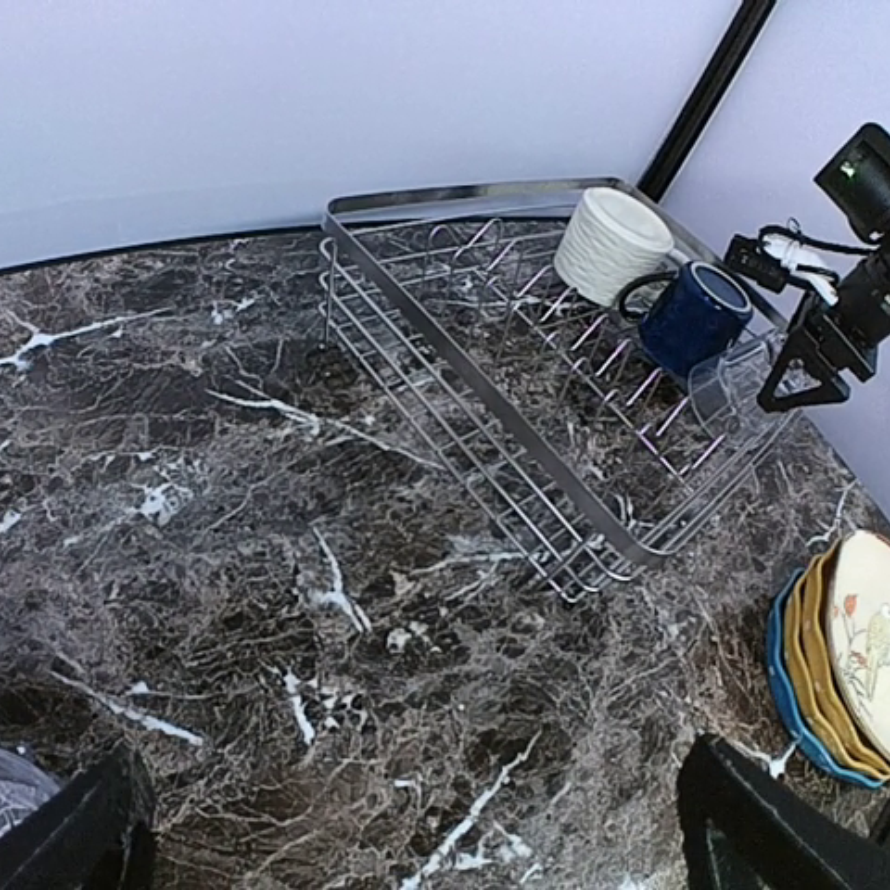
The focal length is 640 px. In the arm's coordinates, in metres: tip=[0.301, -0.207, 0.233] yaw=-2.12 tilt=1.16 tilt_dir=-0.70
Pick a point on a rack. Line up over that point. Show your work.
Rack: at (516, 412)
Spot straight below the gripper: (266, 860)
Gap right in the image ≈ 0.092 m
Gap up in the image ≈ 0.206 m
Image right, in the arm's axes = (cos(yaw), sin(yaw)) = (cos(-2.12), sin(-2.12)) = (-0.522, -0.853)
Image up, in the arm's axes = (-sin(yaw), cos(yaw)) = (0.853, -0.522)
Move = gap right × image right + gap up × image up = 0.092 × (-0.522, -0.853) + 0.206 × (0.853, -0.522) = (0.128, -0.186) m
Goal = tip + move = (0.301, -0.207) + (0.128, -0.186) = (0.429, -0.393) m
Distance to move = √(0.128² + (-0.186)²) = 0.226 m
Lined up before the move (within 0.02 m)? 0.226 ≥ 0.02, so no
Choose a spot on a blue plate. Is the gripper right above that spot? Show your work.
Blue plate: at (816, 751)
Spot straight below the gripper: (266, 860)
Gap right in the image ≈ 0.373 m
Gap up in the image ≈ 0.048 m
Image right, in the arm's axes = (cos(yaw), sin(yaw)) = (cos(-2.12), sin(-2.12)) = (-0.522, -0.853)
Image up, in the arm's axes = (-sin(yaw), cos(yaw)) = (0.853, -0.522)
Move = gap right × image right + gap up × image up = 0.373 × (-0.522, -0.853) + 0.048 × (0.853, -0.522) = (-0.154, -0.343) m
Goal = tip + move = (0.301, -0.207) + (-0.154, -0.343) = (0.147, -0.550) m
Distance to move = √((-0.154)² + (-0.343)²) = 0.376 m
Lined up (within 0.02 m)? 0.376 ≥ 0.02, so no
